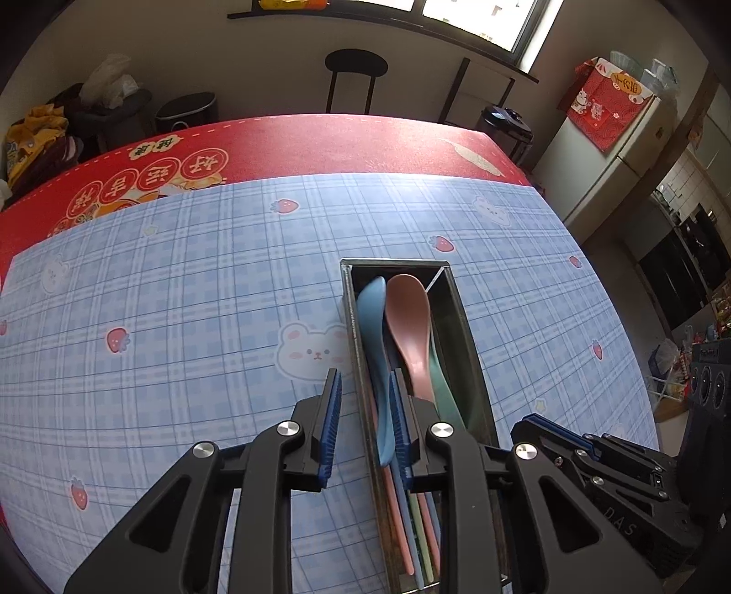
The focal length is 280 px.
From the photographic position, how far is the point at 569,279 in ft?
1.118

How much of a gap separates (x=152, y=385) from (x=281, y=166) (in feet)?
0.977

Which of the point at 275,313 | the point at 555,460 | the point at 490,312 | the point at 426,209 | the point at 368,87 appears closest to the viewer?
the point at 555,460

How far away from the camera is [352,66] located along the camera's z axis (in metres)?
0.802

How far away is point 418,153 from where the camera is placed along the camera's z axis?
16.24 inches

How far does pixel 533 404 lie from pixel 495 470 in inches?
8.66

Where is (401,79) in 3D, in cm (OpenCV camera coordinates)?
(17.1, -100.8, 96.0)

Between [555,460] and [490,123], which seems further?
[490,123]

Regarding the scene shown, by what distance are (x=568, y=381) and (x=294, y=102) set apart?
1251 millimetres

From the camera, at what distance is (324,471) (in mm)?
70

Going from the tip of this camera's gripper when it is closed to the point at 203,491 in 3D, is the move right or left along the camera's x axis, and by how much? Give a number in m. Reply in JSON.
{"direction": "left", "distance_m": 0.039}

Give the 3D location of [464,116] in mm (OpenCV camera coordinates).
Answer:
(545, -1011, 1199)

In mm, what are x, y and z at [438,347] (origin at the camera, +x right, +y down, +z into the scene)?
(66, 38, 240)

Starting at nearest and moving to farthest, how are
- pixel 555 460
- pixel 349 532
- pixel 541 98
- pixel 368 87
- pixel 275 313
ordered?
pixel 555 460
pixel 349 532
pixel 275 313
pixel 368 87
pixel 541 98

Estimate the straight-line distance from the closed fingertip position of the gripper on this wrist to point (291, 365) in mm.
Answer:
97

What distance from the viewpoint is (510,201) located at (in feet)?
1.318

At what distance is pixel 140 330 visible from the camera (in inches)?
7.49

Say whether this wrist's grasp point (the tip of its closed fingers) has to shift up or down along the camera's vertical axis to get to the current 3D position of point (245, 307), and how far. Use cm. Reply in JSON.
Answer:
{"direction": "up", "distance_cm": 3.2}

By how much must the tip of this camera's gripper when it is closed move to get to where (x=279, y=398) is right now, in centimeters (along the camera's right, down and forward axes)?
(-6.2, 3.6, 6.5)

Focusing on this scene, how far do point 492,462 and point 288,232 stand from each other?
0.264 m

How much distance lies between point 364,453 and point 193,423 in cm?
13.0

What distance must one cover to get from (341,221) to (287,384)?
0.592ft

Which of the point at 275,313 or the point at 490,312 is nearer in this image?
the point at 275,313

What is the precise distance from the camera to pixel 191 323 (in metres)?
0.206

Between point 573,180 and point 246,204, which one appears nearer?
point 246,204

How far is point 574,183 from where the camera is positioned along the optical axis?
1199 mm

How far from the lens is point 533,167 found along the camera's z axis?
152.4 cm
